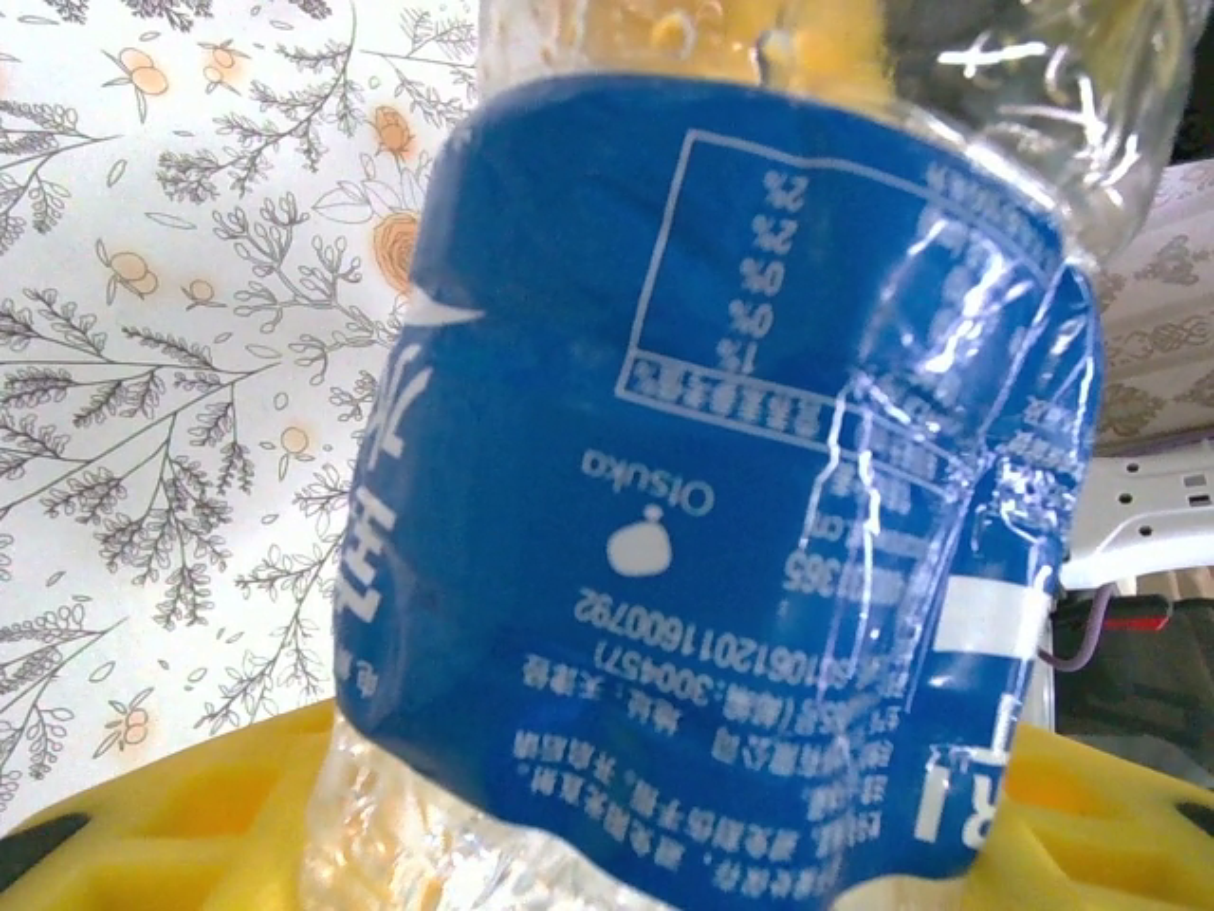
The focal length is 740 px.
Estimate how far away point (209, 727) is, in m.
0.210
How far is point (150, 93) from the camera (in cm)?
23.4
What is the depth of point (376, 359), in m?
0.278
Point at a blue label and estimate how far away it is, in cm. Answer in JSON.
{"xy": [723, 464], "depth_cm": 5.4}
